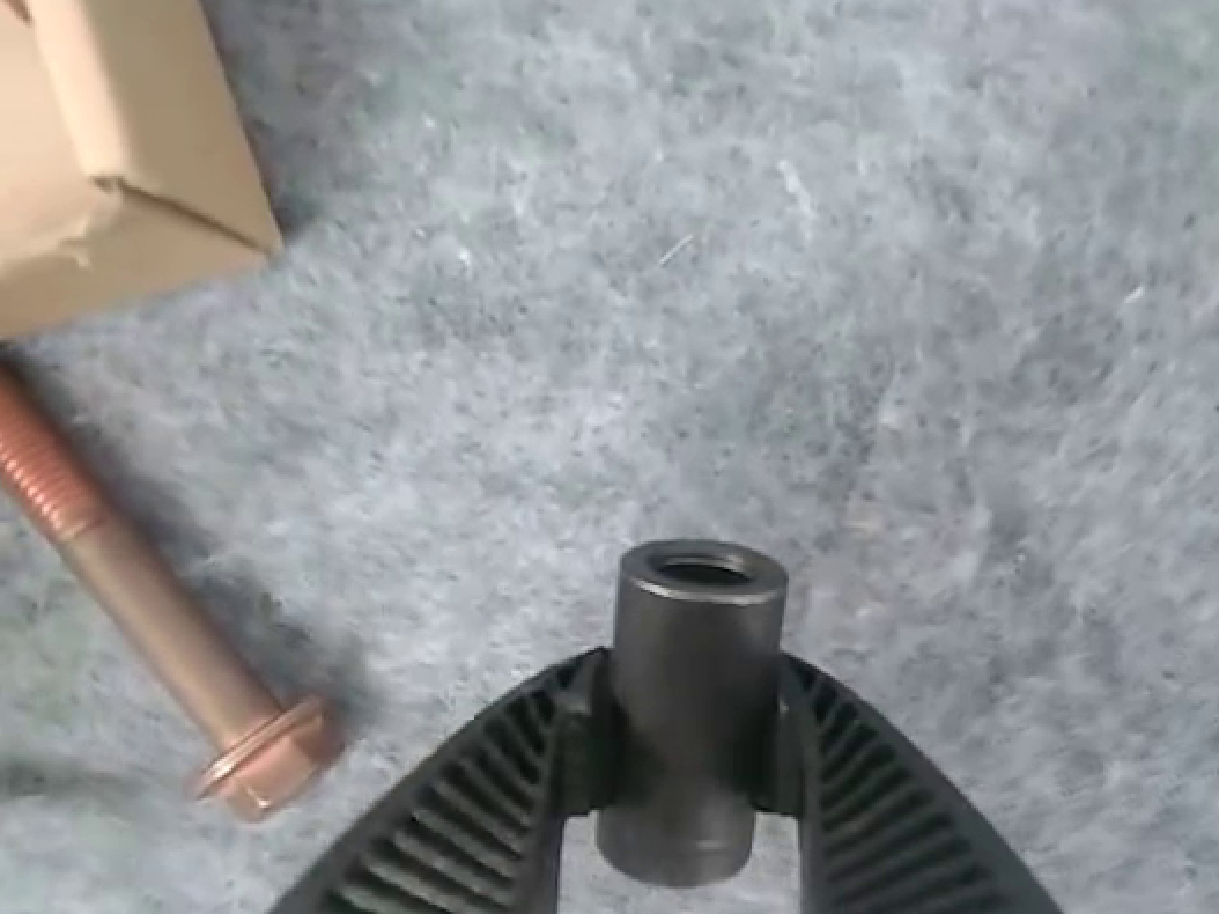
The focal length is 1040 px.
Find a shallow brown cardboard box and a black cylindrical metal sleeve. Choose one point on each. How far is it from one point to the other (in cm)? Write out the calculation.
Shallow brown cardboard box: at (107, 170), depth: about 10.8 cm
Black cylindrical metal sleeve: at (697, 618), depth: about 11.5 cm
Difference in the image plane: about 7.7 cm
Depth difference = 11.5 - 10.8 = 0.7 cm
Distance = sqrt(difference in the image plane^2 + depth difference^2) = sqrt(7.7^2 + 0.7^2) = 7.7 cm
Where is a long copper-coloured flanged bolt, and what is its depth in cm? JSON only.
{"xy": [130, 618], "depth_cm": 14.5}
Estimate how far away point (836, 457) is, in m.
0.15
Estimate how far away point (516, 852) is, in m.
0.10
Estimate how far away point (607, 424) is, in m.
0.15
